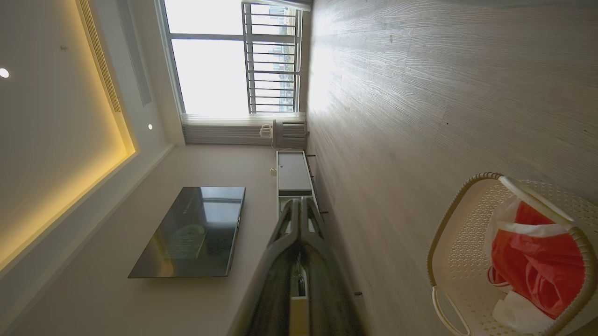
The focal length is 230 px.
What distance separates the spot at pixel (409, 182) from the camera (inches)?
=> Maybe 33.4 in.
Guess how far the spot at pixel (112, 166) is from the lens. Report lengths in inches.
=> That's 112.3 in.
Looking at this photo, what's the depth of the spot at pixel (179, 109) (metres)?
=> It's roughly 3.613 m from the lens.
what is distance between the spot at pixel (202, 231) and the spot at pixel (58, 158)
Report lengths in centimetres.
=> roughly 168.2 cm
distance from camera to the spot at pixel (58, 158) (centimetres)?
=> The depth is 221.5 cm.
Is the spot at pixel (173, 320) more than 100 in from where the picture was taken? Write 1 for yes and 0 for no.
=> 0
